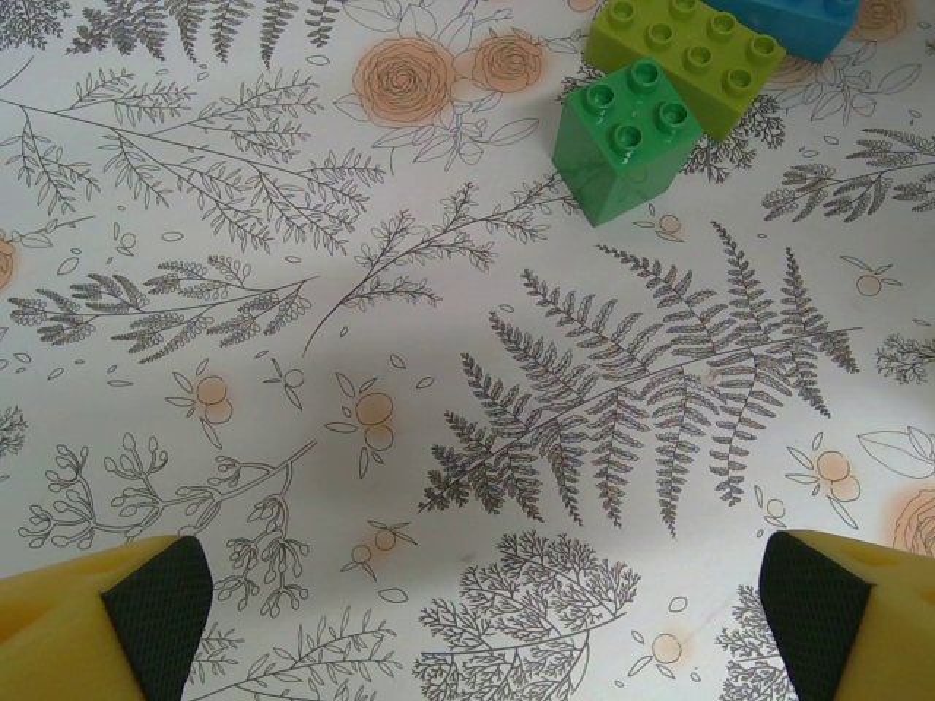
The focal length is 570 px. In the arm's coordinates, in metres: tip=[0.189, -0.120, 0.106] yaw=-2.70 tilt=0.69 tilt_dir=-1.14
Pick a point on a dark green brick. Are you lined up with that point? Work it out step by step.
Dark green brick: at (628, 139)
Going straight down, the gripper lands at: (479, 525)
Error right in the image ≈ 0.048 m
Error up in the image ≈ 0.115 m
Image right, in the arm's axes = (cos(yaw), sin(yaw)) = (cos(-2.70), sin(-2.70)) = (-0.904, -0.427)
Image up, in the arm's axes = (-sin(yaw), cos(yaw)) = (0.427, -0.904)
Move = error right * image right + error up * image up = 0.048 * (-0.904, -0.427) + 0.115 * (0.427, -0.904) = (0.006, -0.124) m
Goal = tip + move = (0.189, -0.120) + (0.006, -0.124) = (0.195, -0.244) m
Length of the move = sqrt(0.006^2 + (-0.124)^2) = 0.124 m
Lined up (within 0.02 m)? 0.124 >= 0.02, so no
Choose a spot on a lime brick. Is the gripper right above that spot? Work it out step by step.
Lime brick: at (687, 50)
Going straight down, the gripper lands at: (479, 525)
Error right in the image ≈ 0.076 m
Error up in the image ≈ 0.160 m
Image right, in the arm's axes = (cos(yaw), sin(yaw)) = (cos(-2.70), sin(-2.70)) = (-0.904, -0.427)
Image up, in the arm's axes = (-sin(yaw), cos(yaw)) = (0.427, -0.904)
Move = error right * image right + error up * image up = 0.076 * (-0.904, -0.427) + 0.160 * (0.427, -0.904) = (0.000, -0.177) m
Goal = tip + move = (0.189, -0.120) + (0.000, -0.177) = (0.189, -0.297) m
Length of the move = sqrt(0.000^2 + (-0.177)^2) = 0.177 m
Lined up (within 0.02 m)? 0.177 >= 0.02, so no
